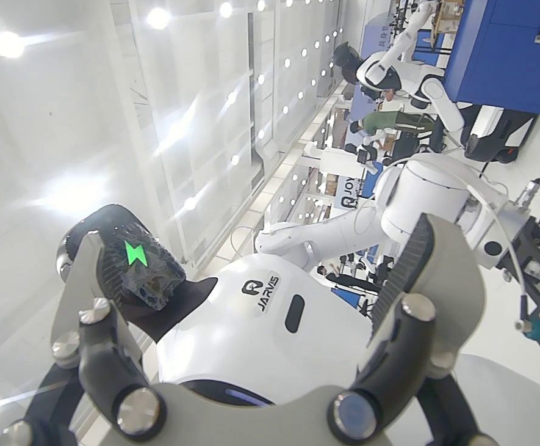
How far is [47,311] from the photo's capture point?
11.127 ft

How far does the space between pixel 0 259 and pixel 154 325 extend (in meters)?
3.558

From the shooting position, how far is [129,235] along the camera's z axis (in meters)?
0.532

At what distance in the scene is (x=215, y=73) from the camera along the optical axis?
5086 mm

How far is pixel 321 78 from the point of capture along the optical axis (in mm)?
8182

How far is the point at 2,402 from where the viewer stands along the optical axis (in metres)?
2.984

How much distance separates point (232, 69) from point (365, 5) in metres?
4.667

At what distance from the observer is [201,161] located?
524.0cm

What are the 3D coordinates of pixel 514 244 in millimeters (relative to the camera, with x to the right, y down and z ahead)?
(236, 21, 293)

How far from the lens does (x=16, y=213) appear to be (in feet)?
9.466

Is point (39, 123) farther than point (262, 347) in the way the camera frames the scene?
Yes

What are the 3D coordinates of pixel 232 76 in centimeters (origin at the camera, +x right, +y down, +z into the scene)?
(-64.1, -283.4, 548.0)

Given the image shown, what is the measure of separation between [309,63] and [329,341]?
854.9 cm

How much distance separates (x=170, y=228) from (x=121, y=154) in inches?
60.03

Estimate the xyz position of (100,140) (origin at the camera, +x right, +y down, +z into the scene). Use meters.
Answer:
(-2.145, -1.070, 3.539)

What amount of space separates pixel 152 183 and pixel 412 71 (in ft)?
11.982

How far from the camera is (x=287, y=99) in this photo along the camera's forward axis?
7.327 meters

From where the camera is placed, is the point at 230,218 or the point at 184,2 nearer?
the point at 184,2

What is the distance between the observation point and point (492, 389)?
472mm

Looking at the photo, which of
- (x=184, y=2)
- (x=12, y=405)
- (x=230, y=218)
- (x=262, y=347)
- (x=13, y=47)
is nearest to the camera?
(x=262, y=347)

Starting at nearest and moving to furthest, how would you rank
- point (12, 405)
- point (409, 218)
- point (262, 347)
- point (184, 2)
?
1. point (409, 218)
2. point (262, 347)
3. point (12, 405)
4. point (184, 2)

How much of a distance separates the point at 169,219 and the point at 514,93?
4.520 m

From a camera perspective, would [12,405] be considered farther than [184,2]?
No
